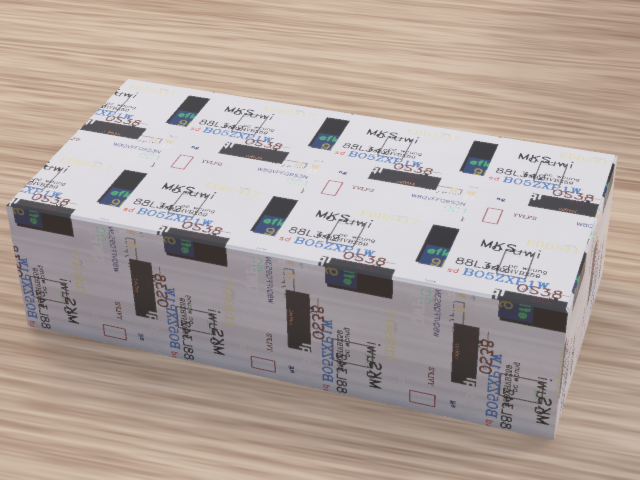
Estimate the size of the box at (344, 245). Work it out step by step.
Real span: about 18.6 cm
Edge pixels: (33, 177), (594, 300)
Span in pixels = sqrt((594 - 33)^2 + (300 - 177)^2) = 574 px
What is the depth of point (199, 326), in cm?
42.0
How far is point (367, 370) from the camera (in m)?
0.41
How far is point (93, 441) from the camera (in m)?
0.40
